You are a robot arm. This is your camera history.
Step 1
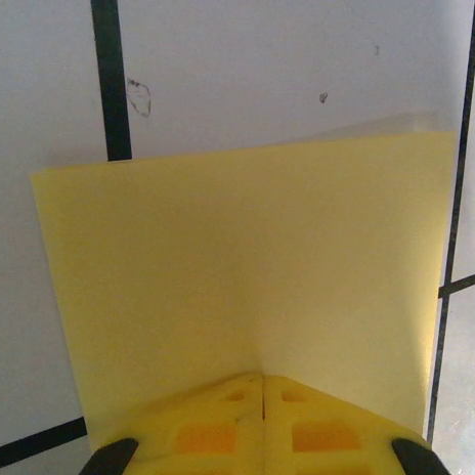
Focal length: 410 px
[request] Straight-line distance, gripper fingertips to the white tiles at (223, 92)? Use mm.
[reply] 66mm
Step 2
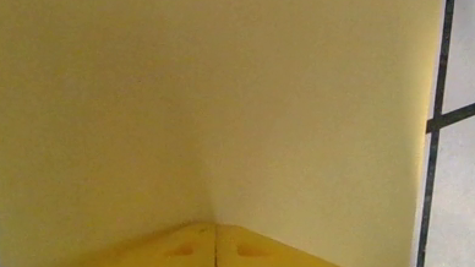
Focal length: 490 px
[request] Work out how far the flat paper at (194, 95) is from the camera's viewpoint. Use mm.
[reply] 83mm
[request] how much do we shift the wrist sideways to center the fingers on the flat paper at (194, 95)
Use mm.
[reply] left 3mm
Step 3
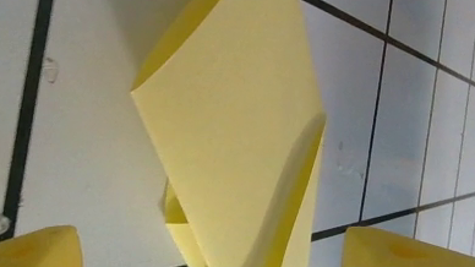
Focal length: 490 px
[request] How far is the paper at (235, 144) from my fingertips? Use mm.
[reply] 56mm
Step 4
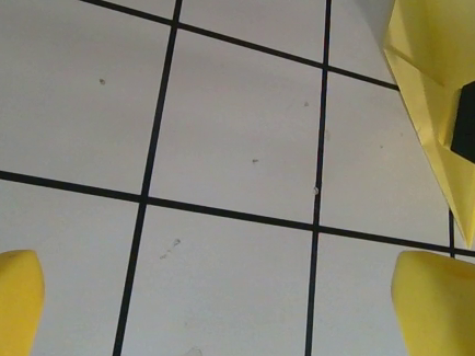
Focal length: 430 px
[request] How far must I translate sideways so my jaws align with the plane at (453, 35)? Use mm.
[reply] right 166mm
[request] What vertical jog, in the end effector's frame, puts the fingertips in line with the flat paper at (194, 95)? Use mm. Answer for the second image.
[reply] up 32mm
